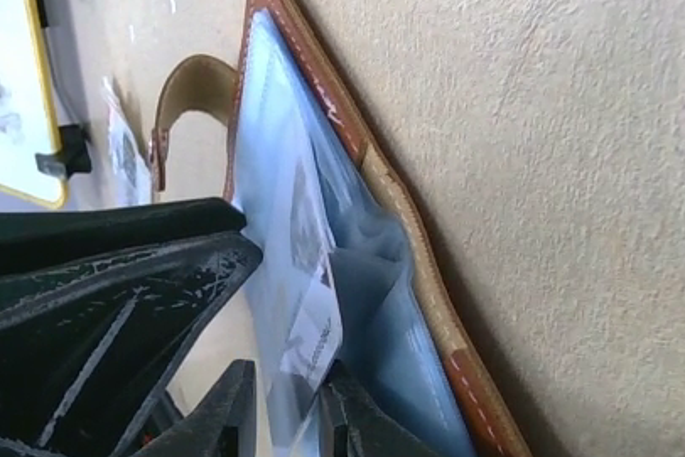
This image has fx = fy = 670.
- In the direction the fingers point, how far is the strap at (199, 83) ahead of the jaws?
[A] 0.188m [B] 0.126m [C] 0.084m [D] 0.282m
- [C] 0.084m
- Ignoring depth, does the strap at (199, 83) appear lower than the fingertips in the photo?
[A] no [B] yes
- [A] no
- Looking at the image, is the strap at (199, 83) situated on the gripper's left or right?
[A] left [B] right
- [A] left
